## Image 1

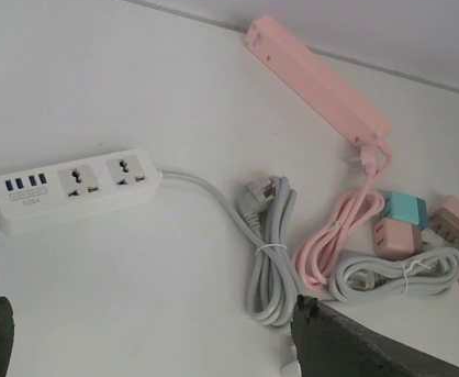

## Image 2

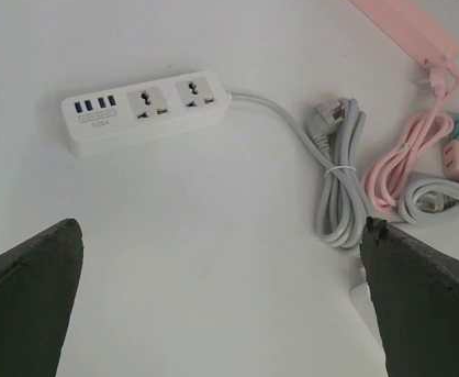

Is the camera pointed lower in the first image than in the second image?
no
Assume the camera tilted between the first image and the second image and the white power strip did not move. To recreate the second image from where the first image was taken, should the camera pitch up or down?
down
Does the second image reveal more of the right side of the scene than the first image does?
no
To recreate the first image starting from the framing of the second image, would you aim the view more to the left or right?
right
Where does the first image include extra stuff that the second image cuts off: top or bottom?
top
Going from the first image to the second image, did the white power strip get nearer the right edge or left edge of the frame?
right edge
